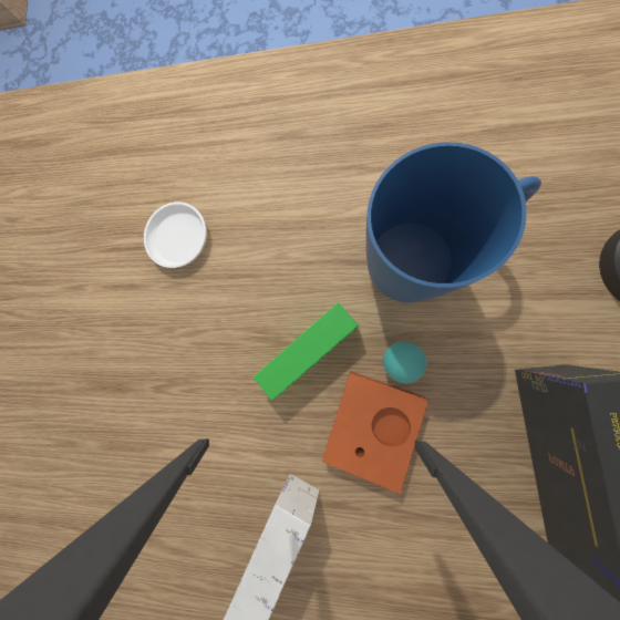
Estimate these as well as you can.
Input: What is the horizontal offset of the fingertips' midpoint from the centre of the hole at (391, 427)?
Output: 0.063 m
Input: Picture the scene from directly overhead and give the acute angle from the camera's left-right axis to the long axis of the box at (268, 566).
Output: 65 deg
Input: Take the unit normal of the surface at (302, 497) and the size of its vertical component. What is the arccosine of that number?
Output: 90 deg
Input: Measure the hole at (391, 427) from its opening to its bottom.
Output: 0.011 m
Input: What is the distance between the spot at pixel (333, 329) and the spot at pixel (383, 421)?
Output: 0.105 m
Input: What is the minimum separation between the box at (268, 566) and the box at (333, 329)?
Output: 0.081 m
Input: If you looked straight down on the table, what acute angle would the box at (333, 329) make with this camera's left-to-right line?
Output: 41 deg
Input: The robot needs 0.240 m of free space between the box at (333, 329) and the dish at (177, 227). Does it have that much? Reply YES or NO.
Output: NO
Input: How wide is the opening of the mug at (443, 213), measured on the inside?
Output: 0.091 m
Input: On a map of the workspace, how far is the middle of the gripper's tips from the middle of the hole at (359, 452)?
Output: 0.062 m
